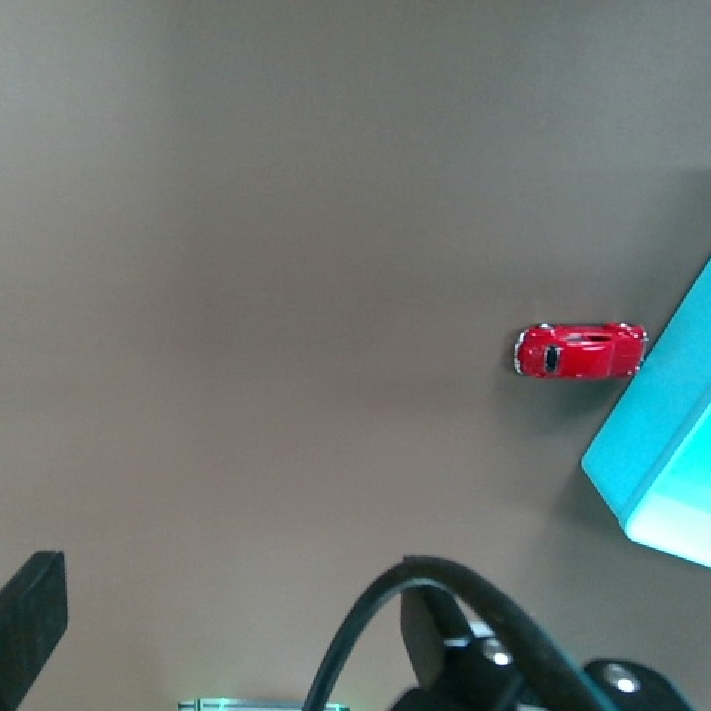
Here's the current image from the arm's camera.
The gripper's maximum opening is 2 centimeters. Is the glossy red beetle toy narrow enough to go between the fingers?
No.
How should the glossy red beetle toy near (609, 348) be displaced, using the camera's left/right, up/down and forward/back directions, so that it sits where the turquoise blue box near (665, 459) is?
2.0 centimeters right, 8.1 centimeters down, 3.6 centimeters back.
